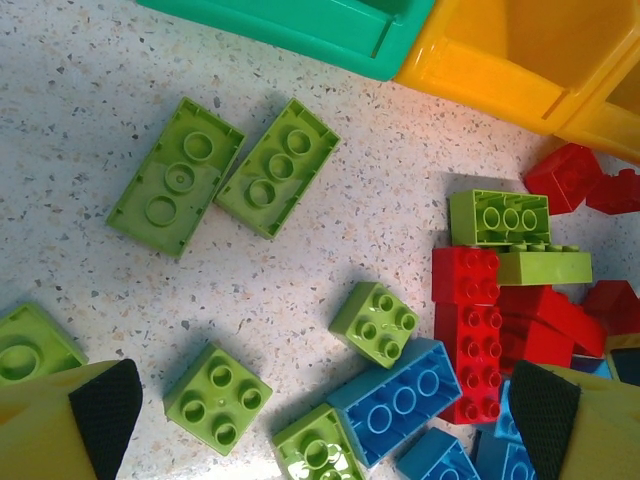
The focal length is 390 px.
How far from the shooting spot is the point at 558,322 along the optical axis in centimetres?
22.7

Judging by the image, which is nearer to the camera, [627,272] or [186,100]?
[186,100]

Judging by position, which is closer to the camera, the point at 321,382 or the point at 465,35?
the point at 321,382

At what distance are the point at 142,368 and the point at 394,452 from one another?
0.138 m

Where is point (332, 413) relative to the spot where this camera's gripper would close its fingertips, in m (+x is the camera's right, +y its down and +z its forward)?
(0.005, 0.048, 0.089)

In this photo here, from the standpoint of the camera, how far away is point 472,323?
0.216m

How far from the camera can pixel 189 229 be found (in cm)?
16.9

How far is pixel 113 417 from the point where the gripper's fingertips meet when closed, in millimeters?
47

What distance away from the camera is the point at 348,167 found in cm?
21.4

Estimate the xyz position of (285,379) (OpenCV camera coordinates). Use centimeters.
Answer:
(-1.7, 6.8, 18.9)

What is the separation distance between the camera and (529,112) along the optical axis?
229 mm

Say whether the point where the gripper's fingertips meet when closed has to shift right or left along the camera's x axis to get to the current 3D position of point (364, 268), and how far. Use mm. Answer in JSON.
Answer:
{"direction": "right", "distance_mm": 23}

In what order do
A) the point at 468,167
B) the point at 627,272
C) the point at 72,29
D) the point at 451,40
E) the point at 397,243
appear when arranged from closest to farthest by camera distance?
1. the point at 72,29
2. the point at 451,40
3. the point at 397,243
4. the point at 468,167
5. the point at 627,272

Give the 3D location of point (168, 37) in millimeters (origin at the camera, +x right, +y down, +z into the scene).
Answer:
(-71, -94, 180)

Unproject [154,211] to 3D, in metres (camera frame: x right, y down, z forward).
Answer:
(-0.070, -0.012, 0.165)

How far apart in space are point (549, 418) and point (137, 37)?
20.6 centimetres

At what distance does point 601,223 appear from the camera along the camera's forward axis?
303mm

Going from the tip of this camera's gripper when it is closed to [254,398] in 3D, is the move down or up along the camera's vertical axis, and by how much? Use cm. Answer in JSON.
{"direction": "down", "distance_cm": 3.3}

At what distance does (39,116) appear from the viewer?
15.7 cm

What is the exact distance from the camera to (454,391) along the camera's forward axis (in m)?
0.201

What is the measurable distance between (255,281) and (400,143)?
118 mm

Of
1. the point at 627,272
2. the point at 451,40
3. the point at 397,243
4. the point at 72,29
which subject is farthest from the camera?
the point at 627,272

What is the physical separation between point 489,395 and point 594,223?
0.583 feet

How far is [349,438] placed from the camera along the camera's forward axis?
182 mm

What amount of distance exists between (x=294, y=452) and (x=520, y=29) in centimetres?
30.0

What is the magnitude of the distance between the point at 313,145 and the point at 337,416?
13.2 cm

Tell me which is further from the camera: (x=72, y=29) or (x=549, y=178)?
(x=549, y=178)
